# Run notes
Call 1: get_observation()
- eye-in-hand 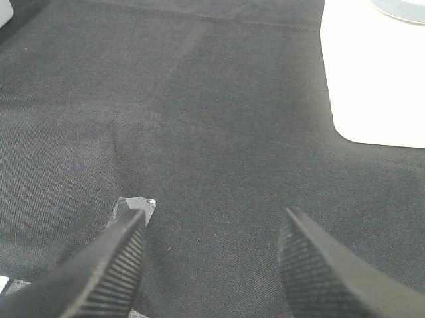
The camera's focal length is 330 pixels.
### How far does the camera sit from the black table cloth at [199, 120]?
~39.0 cm

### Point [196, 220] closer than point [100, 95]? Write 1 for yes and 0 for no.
1

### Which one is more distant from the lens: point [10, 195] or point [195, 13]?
Point [195, 13]

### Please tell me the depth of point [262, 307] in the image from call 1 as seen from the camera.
~26.5 cm

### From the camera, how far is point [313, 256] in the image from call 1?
~10.1 cm

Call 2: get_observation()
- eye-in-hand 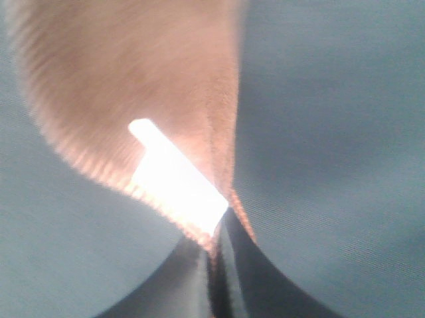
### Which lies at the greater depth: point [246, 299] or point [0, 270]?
Point [0, 270]

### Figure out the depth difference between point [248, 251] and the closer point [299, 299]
~2.1 cm

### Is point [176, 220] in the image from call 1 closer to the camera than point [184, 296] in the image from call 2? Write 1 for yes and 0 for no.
0

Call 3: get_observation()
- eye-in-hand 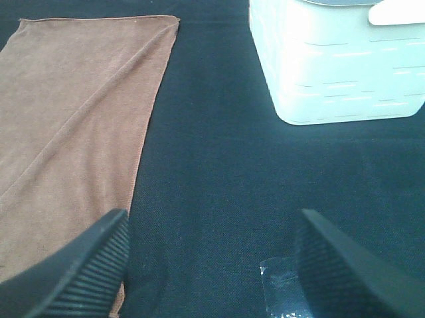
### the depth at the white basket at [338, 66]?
~37.4 cm

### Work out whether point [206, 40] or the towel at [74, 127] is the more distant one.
Point [206, 40]

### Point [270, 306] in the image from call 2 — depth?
~6.2 cm

